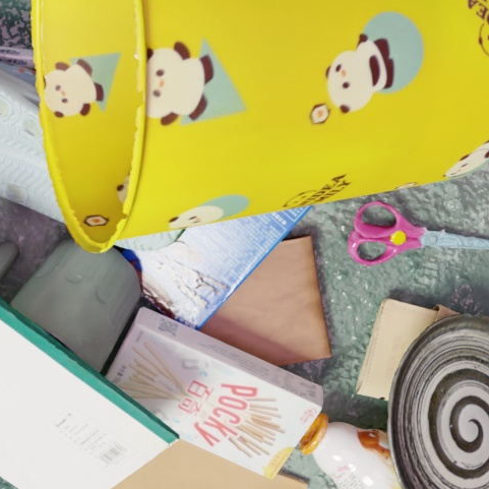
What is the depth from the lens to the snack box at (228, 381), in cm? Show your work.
Edges: (116, 352), (303, 436)
Real size across the line of sight ≈ 15.8 cm
Size in the image = √((303 - 116)² + (436 - 352)²) = 205 px
Focal length ≈ 930 px
Depth = focal length · real size / size in the image = 930 · 15.8 / 205 = 71.7 cm
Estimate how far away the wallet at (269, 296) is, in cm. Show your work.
Edges: (285, 240), (284, 365)
Real size across the line of sight ≈ 10.1 cm
Size in the image = √((285 - 284)² + (365 - 240)²) = 125 px
Depth = focal length · real size / size in the image = 930 · 10.1 / 125 = 75.1 cm
